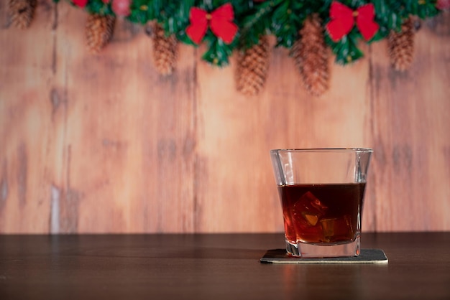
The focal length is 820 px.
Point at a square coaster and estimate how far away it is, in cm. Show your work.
Pixel: (357, 259)
Opposite edges: (261, 258), (386, 258)
Apparent span = 386 - 261 = 125 px
Physical span: about 10.0 cm
Distance = focal length * physical span / apparent span = 820 * 10.0 / 125 = 65.6 cm
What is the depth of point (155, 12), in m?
0.946
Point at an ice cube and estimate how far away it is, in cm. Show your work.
Pixel: (308, 209)
Opposite edges: (305, 225), (312, 193)
Apparent span = sqrt((312 - 305)^2 + (225 - 193)^2) = 33 px
Physical span: about 2.6 cm
Distance = focal length * physical span / apparent span = 820 * 2.6 / 33 = 64.6 cm
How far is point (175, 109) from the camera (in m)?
1.005
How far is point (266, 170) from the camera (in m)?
0.998
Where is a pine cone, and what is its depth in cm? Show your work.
Pixel: (312, 56)
Opposite edges: (309, 16), (315, 95)
Apparent span = sqrt((315 - 309)^2 + (95 - 16)^2) = 79 px
Physical span: about 9.6 cm
Distance = focal length * physical span / apparent span = 820 * 9.6 / 79 = 99.6 cm
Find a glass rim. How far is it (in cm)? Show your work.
Pixel: (323, 150)
Opposite edges: (270, 150), (372, 149)
Apparent span = sqrt((372 - 270)^2 + (150 - 149)^2) = 102 px
Physical span: about 8.1 cm
Distance = focal length * physical span / apparent span = 820 * 8.1 / 102 = 65.1 cm
